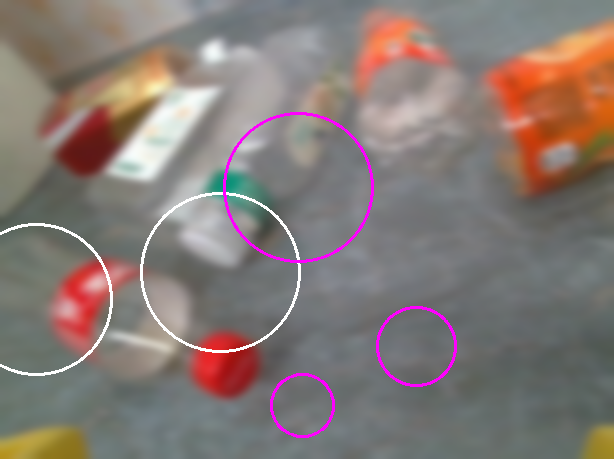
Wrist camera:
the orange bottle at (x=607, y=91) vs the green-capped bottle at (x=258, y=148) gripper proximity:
The orange bottle
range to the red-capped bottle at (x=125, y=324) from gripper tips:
7.8 inches
